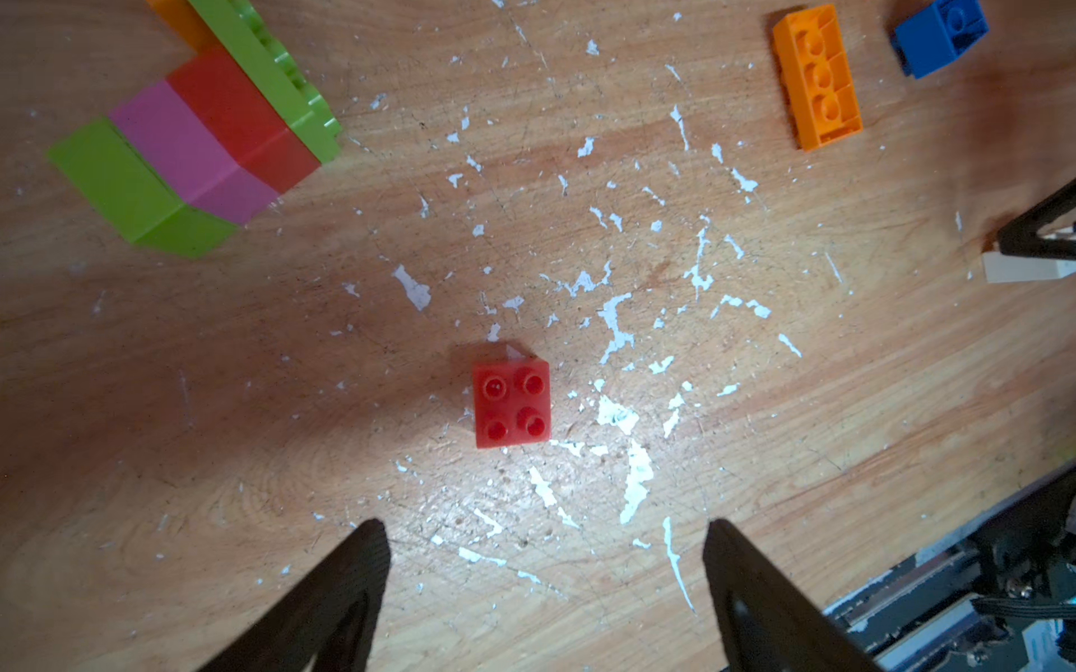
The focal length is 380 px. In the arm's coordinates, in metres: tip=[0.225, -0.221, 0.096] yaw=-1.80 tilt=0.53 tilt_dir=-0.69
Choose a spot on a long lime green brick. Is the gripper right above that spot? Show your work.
Long lime green brick: pixel (117, 201)
Where the gripper would land: (499, 442)
Gap right in the picture ≈ -0.121 m
Gap up in the picture ≈ 0.086 m
Picture right, in the arm's axes = (cos(yaw), sin(yaw)) = (cos(-1.80), sin(-1.80)) = (-0.227, -0.974)
Picture up, in the arm's axes = (-sin(yaw), cos(yaw)) = (0.974, -0.227)
Move = gap right * picture right + gap up * picture up = -0.121 * (-0.227, -0.974) + 0.086 * (0.974, -0.227) = (0.111, 0.098) m
Target = tip + move = (0.225, -0.221) + (0.111, 0.098) = (0.336, -0.123) m
Length of the move = sqrt(0.111^2 + 0.098^2) = 0.148 m
Lined up (within 0.02 m)? 0.148 >= 0.02, so no
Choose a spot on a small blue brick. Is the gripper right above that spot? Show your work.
Small blue brick: pixel (936, 36)
Where the gripper would land: (499, 442)
Gap right in the picture ≈ 0.237 m
Gap up in the picture ≈ 0.198 m
Picture right, in the arm's axes = (cos(yaw), sin(yaw)) = (cos(-1.80), sin(-1.80)) = (-0.227, -0.974)
Picture up, in the arm's axes = (-sin(yaw), cos(yaw)) = (0.974, -0.227)
Move = gap right * picture right + gap up * picture up = 0.237 * (-0.227, -0.974) + 0.198 * (0.974, -0.227) = (0.139, -0.276) m
Target = tip + move = (0.225, -0.221) + (0.139, -0.276) = (0.364, -0.497) m
Length of the move = sqrt(0.139^2 + (-0.276)^2) = 0.309 m
Lined up (within 0.02 m)? 0.309 >= 0.02, so no
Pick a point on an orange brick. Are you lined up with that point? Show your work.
Orange brick: pixel (808, 45)
Where the gripper would land: (499, 442)
Gap right in the picture ≈ 0.165 m
Gap up in the picture ≈ 0.190 m
Picture right, in the arm's axes = (cos(yaw), sin(yaw)) = (cos(-1.80), sin(-1.80)) = (-0.227, -0.974)
Picture up, in the arm's axes = (-sin(yaw), cos(yaw)) = (0.974, -0.227)
Move = gap right * picture right + gap up * picture up = 0.165 * (-0.227, -0.974) + 0.190 * (0.974, -0.227) = (0.148, -0.204) m
Target = tip + move = (0.225, -0.221) + (0.148, -0.204) = (0.373, -0.425) m
Length of the move = sqrt(0.148^2 + (-0.204)^2) = 0.252 m
Lined up (within 0.02 m)? 0.252 >= 0.02, so no
